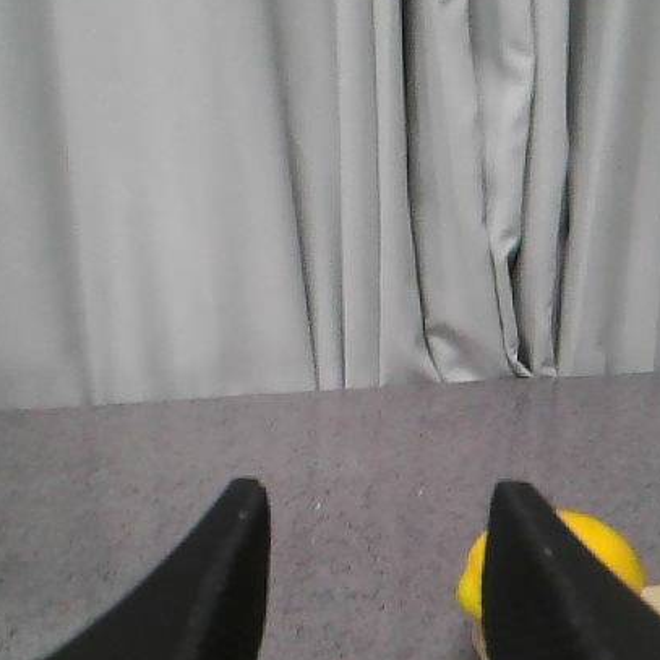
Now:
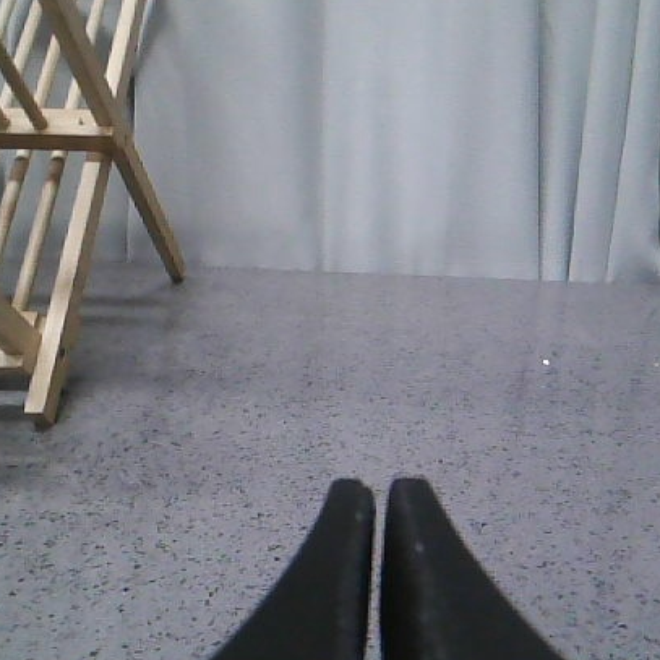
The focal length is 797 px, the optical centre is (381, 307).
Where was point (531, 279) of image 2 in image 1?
[308, 390]
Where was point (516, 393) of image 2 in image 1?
[287, 553]
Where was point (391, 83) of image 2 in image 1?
[149, 212]
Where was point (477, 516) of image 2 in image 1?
out of view
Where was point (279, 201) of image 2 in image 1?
[37, 339]
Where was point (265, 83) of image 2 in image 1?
[9, 222]
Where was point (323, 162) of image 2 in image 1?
[83, 294]
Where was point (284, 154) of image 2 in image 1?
[38, 291]
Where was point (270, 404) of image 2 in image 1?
[24, 615]
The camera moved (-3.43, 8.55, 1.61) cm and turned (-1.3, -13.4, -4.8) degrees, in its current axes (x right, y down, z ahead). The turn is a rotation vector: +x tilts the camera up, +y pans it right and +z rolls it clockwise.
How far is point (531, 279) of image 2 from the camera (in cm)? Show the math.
Match in image 1: (308, 390)
Lens distortion: small
Corrected for the turn = (308, 390) rotated by (1.3, 13.4, 4.8) degrees = (489, 374)
Parallax in y = 374 - 279 = 95 px
Pixels from centre = 374 - 307 = 67 px
Depth = (focal length * move down - pixels from centre * move ahead) / parallax = (797 * 8.55 - 67 * 1.61) / 95 = (6814.35 - 107.87) / 95 = 6706.48 / 95 = 70.6 cm
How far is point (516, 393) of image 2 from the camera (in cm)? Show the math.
Match in image 1: (287, 553)
Lens distortion: small
Corrected for the turn = (287, 553) rotated by (1.3, 13.4, 4.8) degrees = (455, 532)
Parallax in y = 532 - 393 = 139 px
Pixels from centre = 532 - 307 = 225 px
Depth = (focal length * move down - pixels from centre * move ahead) / parallax = (797 * 8.55 - 225 * 1.61) / 139 = (6814.35 - 362.25) / 139 = 6452.1 / 139 = 46.4 cm
